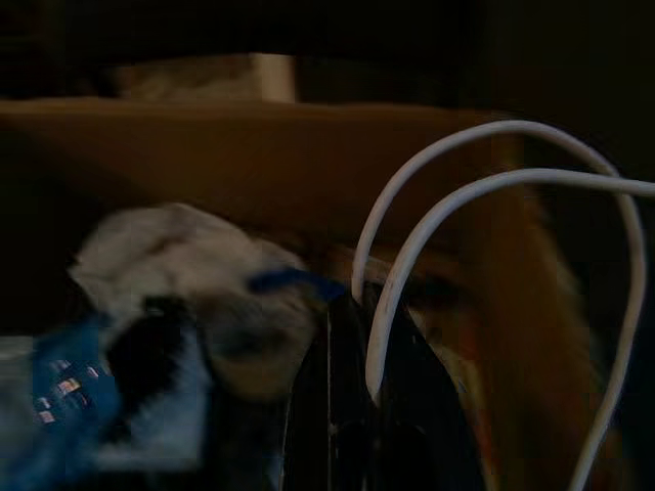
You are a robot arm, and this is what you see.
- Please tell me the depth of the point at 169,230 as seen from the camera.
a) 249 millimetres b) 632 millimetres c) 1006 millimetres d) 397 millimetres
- d
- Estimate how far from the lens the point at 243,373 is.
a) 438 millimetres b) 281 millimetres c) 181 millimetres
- b
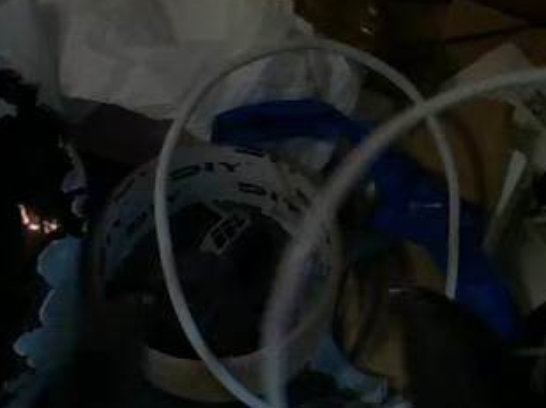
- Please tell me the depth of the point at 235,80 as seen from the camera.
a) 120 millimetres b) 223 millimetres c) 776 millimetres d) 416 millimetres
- b
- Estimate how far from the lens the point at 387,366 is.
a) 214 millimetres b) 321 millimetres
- a
